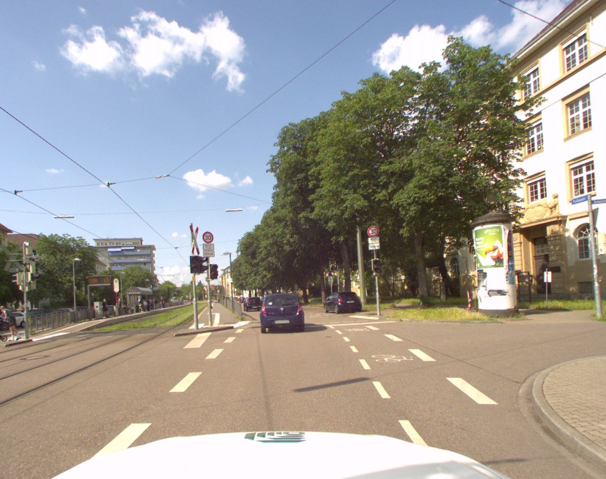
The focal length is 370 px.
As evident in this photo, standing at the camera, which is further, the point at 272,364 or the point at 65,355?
the point at 65,355

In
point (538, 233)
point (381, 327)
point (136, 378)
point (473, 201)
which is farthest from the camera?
point (538, 233)

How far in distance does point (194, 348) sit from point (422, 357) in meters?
6.12

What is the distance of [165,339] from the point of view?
1288 centimetres

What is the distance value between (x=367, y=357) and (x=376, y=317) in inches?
441

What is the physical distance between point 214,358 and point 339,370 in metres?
3.22

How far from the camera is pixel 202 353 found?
369 inches

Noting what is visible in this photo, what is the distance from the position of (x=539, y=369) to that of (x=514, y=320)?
8594mm

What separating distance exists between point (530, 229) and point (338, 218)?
703 inches

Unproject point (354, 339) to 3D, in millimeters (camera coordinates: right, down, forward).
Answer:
(1536, 3057, 11387)

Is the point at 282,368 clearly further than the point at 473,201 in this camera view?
No

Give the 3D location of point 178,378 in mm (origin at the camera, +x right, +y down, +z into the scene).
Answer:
(-2370, 2583, 6551)

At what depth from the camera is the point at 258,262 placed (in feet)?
147

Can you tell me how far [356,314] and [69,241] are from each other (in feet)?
168

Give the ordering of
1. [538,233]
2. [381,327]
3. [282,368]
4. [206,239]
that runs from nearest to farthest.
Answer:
[282,368] → [381,327] → [206,239] → [538,233]

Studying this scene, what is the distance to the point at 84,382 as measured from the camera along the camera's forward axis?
6316 millimetres

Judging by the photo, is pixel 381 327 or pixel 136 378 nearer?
pixel 136 378

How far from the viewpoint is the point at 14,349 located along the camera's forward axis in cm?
1211

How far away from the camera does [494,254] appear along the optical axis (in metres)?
16.1

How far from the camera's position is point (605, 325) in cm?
1247

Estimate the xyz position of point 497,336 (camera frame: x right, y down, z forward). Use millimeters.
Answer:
(5611, 2815, 11107)

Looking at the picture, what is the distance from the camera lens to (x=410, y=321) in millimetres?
16537

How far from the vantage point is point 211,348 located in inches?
398
